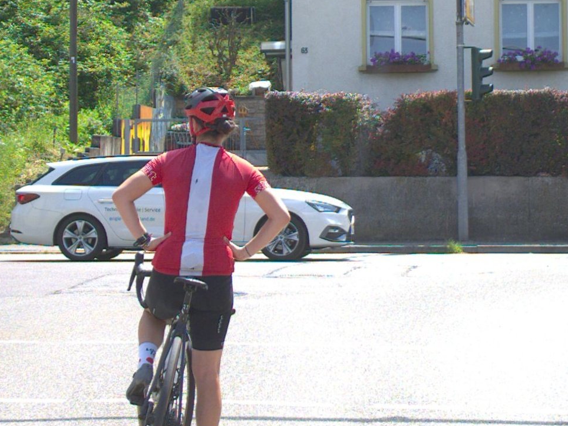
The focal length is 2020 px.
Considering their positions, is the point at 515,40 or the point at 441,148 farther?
the point at 515,40

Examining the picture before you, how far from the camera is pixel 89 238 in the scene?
26.8 m

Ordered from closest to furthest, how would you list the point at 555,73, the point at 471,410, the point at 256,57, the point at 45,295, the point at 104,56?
the point at 471,410 < the point at 45,295 < the point at 555,73 < the point at 104,56 < the point at 256,57

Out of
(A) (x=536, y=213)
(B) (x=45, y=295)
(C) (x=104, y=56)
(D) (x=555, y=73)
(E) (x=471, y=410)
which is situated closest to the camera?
(E) (x=471, y=410)

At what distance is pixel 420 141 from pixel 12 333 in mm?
18662

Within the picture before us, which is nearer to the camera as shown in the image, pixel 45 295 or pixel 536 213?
pixel 45 295

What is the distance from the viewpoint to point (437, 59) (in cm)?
3869

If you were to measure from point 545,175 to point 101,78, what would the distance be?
65.3 ft

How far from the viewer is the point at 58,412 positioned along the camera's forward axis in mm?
11095

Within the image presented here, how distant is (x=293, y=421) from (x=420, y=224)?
2295 cm

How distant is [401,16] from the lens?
39.5 metres

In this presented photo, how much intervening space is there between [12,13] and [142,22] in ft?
16.4

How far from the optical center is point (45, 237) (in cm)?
2687

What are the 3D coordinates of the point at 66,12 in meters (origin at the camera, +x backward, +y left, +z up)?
(-52.12, 5.65, 5.17)

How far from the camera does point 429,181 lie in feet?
111

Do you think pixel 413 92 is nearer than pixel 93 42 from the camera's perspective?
Yes

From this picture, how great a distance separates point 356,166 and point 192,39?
79.4 ft

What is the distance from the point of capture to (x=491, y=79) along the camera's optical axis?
3885cm

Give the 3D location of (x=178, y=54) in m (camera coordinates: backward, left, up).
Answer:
(-53.77, 2.80, 4.21)

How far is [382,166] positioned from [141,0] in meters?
25.2

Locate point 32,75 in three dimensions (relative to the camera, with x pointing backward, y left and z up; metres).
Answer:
(-41.78, 5.22, 2.82)

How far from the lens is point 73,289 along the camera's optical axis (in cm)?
2030

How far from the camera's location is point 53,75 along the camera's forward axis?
1862 inches
